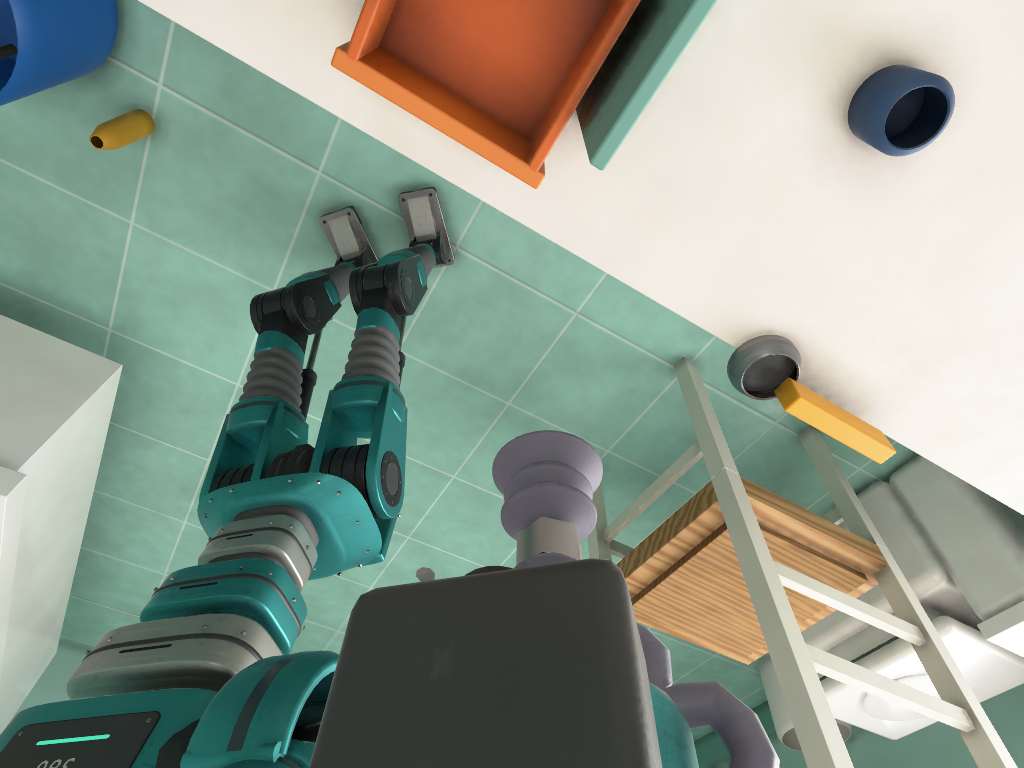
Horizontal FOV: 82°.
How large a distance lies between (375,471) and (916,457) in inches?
69.17

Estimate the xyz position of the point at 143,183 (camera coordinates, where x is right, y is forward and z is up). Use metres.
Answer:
(-0.875, 1.407, 0.476)

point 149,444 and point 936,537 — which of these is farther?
point 149,444

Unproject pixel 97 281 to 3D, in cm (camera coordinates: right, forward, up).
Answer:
(-109.5, 156.5, 27.1)

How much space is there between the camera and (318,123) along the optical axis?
131.5 centimetres

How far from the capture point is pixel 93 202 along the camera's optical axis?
4.717ft

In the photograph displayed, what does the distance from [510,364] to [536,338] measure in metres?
0.113

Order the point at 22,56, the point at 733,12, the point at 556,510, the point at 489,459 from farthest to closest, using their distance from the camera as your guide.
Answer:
the point at 489,459
the point at 22,56
the point at 733,12
the point at 556,510

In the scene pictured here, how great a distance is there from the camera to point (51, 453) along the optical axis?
4.335 feet

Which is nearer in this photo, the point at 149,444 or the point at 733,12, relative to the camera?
the point at 733,12

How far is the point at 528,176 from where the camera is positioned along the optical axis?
1.293 feet

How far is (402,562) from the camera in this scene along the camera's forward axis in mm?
2227

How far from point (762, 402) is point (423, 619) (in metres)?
1.829

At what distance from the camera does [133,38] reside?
1228 millimetres

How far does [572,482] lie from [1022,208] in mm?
569

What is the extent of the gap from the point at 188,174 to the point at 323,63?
1.164m

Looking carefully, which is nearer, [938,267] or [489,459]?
[938,267]

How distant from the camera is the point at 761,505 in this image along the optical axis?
1273mm

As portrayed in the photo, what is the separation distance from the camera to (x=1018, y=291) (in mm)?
530

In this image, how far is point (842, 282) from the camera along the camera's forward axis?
0.529m

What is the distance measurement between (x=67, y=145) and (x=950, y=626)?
245.9 cm

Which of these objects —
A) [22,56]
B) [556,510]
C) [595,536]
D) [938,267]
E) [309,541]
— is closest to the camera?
[556,510]

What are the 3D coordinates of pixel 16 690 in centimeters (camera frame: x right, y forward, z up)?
(-168.7, 201.7, -104.4)
